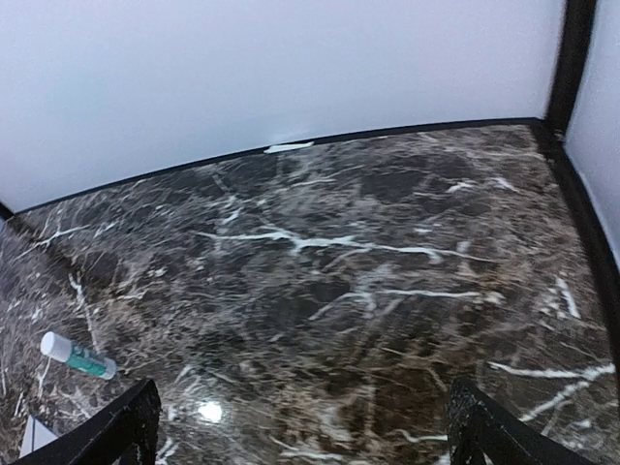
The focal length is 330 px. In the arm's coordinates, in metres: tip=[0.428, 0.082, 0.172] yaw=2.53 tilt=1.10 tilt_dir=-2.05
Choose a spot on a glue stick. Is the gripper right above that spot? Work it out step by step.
Glue stick: pixel (61, 349)
Going straight down, the gripper lands at: (359, 426)
Error right in the image ≈ -0.256 m
Error up in the image ≈ 0.044 m
Image right, in the arm's axes = (cos(yaw), sin(yaw)) = (cos(2.53), sin(2.53)) = (-0.819, 0.574)
Image up, in the arm's axes = (-sin(yaw), cos(yaw)) = (-0.574, -0.819)
Move = error right * image right + error up * image up = -0.256 * (-0.819, 0.574) + 0.044 * (-0.574, -0.819) = (0.184, -0.183) m
Goal = tip + move = (0.428, 0.082) + (0.184, -0.183) = (0.612, -0.101) m
Length of the move = sqrt(0.184^2 + (-0.183)^2) = 0.260 m
Lined up (within 0.02 m)? 0.260 >= 0.02, so no
